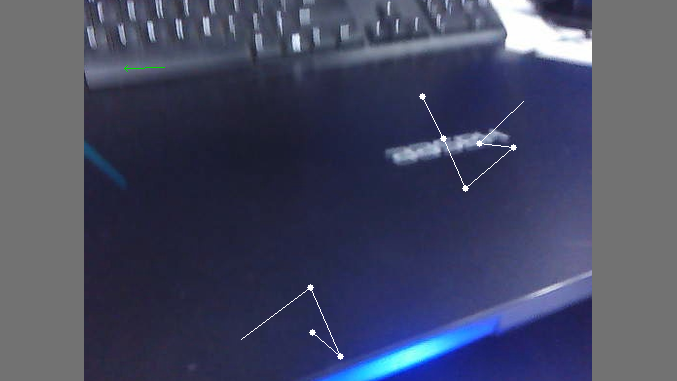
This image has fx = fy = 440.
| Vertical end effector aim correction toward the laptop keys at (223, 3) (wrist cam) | up |
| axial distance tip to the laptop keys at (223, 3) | 28 centimetres |
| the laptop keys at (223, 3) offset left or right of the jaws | 5 centimetres to the left |
